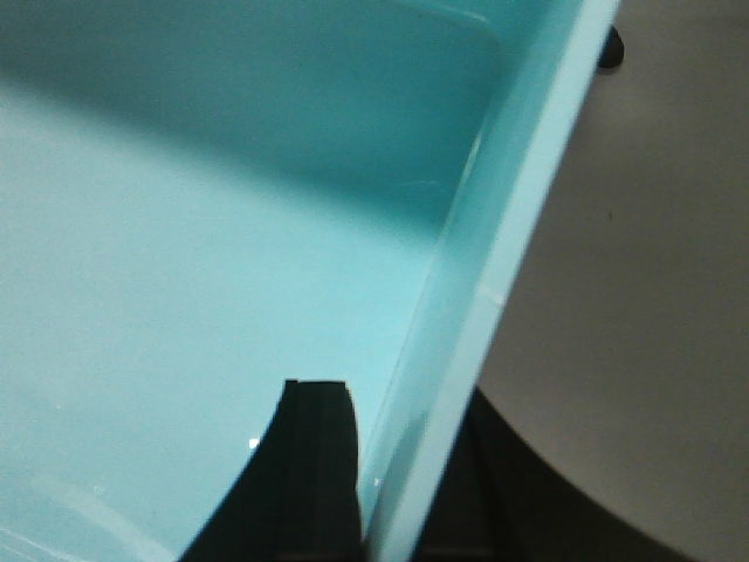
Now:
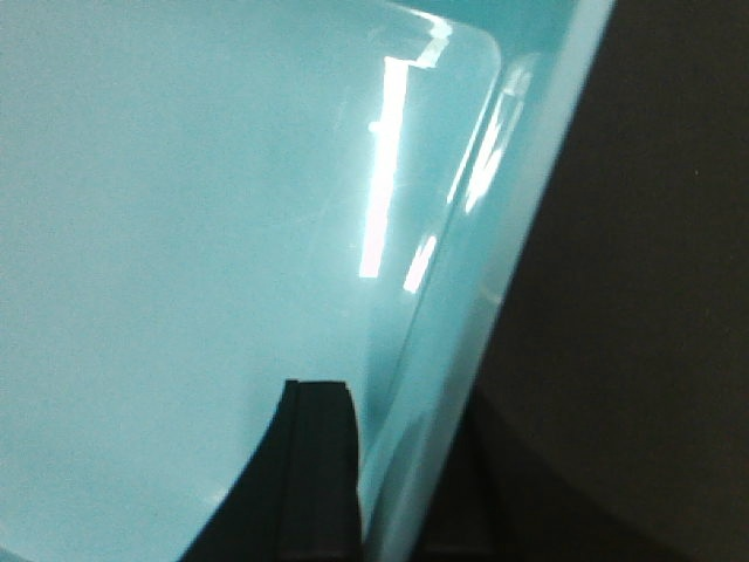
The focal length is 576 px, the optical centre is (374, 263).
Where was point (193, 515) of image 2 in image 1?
[193, 503]
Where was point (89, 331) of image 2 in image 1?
[91, 323]
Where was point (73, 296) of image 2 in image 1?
[74, 289]
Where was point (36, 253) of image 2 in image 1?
[38, 246]
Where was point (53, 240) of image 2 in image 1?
[55, 234]
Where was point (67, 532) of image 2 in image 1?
[69, 520]
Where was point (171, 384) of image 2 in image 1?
[172, 375]
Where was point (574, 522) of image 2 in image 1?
on the gripper
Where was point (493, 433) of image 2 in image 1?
on the gripper
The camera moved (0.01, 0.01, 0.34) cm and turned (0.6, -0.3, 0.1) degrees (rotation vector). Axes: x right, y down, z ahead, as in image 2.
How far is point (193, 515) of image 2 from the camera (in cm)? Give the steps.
In image 1: (193, 503)
Lens distortion: small
Corrected for the turn = (193, 503) rotated by (-0.6, 0.3, -0.1) degrees = (196, 510)
Parallax in y = 510 - 515 = -5 px, too small to triangulate
Estimated depth ≈ 19.0 cm
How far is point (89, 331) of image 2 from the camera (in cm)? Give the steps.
In image 1: (91, 323)
Lens distortion: small
Corrected for the turn = (91, 323) rotated by (-0.6, 0.3, -0.1) degrees = (95, 329)
Parallax in x = 95 - 89 = 6 px, too small to triangulate
Estimated depth ≈ 18.7 cm
